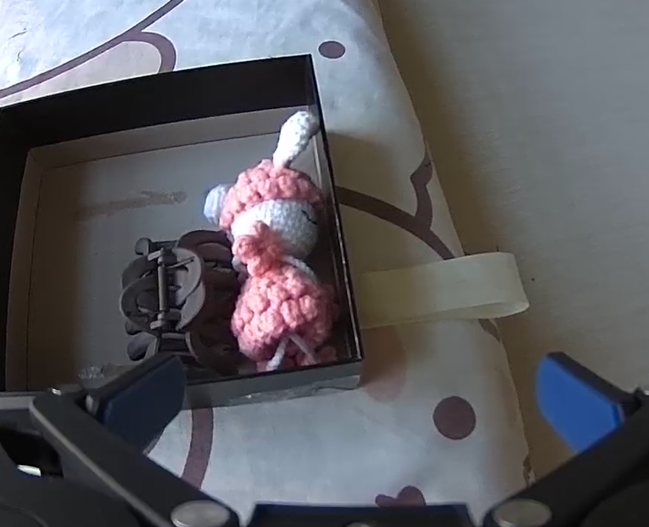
**Question:** checking depth order, the point at <628, 318> or the pink crochet bunny at <279, 257> nearer the camera?
**Answer:** the pink crochet bunny at <279, 257>

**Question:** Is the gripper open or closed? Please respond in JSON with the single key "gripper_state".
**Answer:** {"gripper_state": "open"}

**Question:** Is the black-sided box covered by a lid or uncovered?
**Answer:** Uncovered.

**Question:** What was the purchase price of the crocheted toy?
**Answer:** Cannot be determined from the photo.

